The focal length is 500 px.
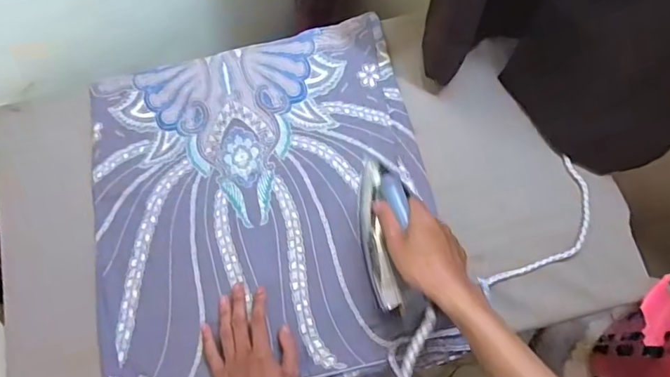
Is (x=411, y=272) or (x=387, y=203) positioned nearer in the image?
(x=411, y=272)

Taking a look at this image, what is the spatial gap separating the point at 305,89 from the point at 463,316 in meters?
0.386

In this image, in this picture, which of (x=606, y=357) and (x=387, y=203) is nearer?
(x=387, y=203)

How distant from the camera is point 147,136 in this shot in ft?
2.281

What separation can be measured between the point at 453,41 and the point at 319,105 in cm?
19.9

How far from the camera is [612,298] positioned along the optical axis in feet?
2.040

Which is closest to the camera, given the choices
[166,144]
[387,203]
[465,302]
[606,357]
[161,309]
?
[465,302]

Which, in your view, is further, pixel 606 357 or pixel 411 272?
pixel 606 357

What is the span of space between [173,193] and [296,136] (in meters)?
0.180

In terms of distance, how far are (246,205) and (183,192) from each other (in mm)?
87

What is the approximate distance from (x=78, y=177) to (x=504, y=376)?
2.121 ft

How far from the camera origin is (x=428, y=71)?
660 mm

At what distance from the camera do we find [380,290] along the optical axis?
0.608m

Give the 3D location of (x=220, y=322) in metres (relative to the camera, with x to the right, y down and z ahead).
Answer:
(-0.139, 0.162, 0.607)

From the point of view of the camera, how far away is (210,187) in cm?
66.5

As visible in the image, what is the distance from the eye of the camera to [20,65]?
2.287ft

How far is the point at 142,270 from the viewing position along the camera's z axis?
2.103 ft

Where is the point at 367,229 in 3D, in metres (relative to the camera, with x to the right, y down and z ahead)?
(0.041, 0.051, 0.629)

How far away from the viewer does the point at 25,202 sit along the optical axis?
70.5 centimetres

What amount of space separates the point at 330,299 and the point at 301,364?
3.22 inches

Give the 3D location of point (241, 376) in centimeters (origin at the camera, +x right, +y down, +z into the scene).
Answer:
(-10.6, 21.3, 56.9)

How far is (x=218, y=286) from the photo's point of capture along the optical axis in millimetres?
628

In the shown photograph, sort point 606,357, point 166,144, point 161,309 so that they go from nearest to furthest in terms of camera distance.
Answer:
point 161,309, point 166,144, point 606,357
